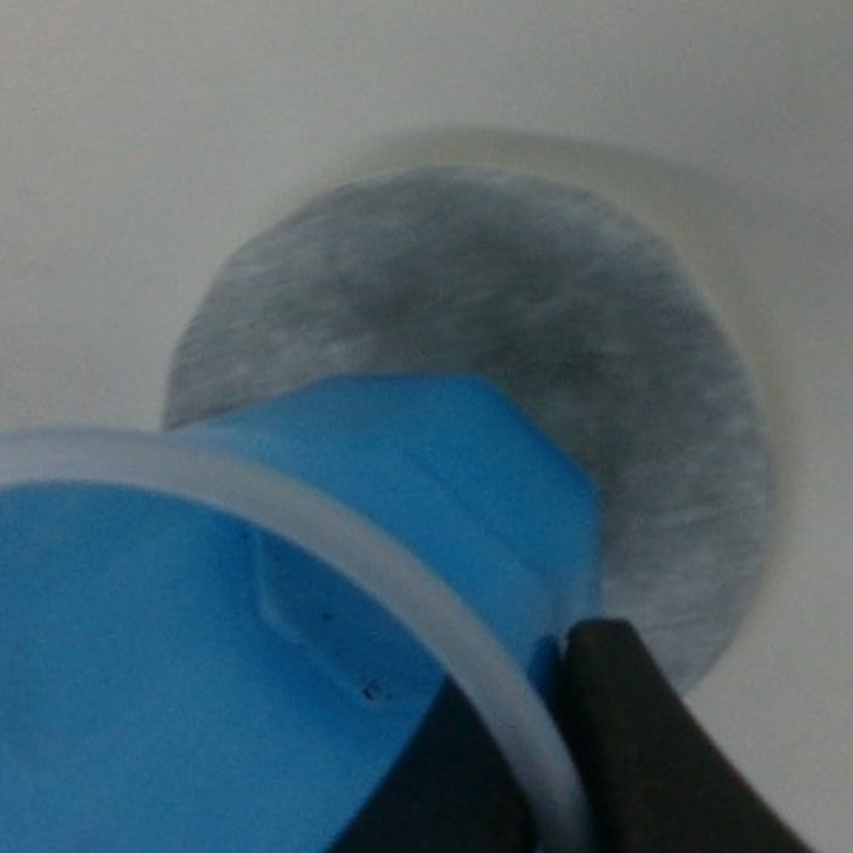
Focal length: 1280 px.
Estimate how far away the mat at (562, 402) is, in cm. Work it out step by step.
Real size ≈ 8.1 cm
Edges: (251, 244), (771, 508)
Size in the image = √((771 − 251)² + (508 − 244)²) = 583 px
Depth = focal length × real size ÷ size in the image = 1280 × 8.1 ÷ 583 = 17.8 cm
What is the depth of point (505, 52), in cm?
17.4
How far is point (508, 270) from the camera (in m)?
0.17
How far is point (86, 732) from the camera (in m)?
0.16
